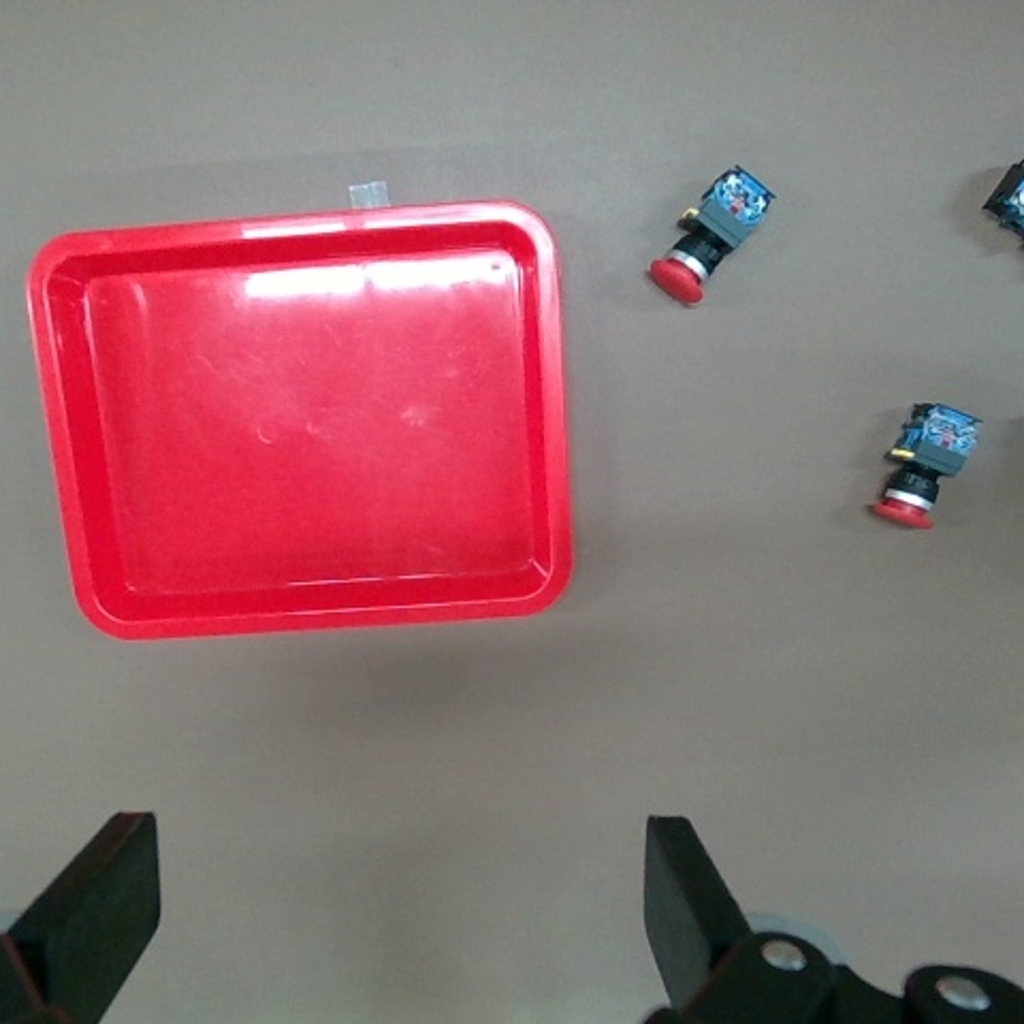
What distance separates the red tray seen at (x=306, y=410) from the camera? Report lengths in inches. 21.6 in or so.
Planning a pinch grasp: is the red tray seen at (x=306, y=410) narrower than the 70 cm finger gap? yes
